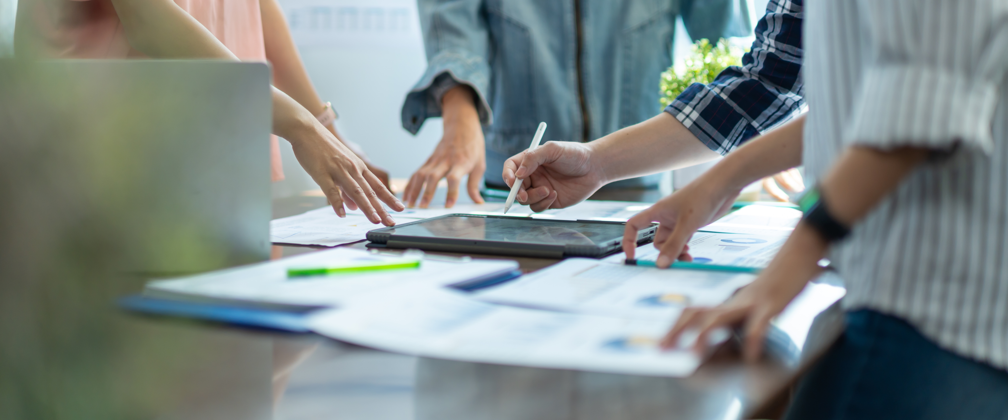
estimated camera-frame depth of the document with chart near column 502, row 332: 564 millimetres
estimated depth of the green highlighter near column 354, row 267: 715 millimetres
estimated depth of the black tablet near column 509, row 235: 929 millimetres
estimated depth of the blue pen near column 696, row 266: 762 millimetres
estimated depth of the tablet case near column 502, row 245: 866 millimetres
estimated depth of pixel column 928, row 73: 578 millimetres
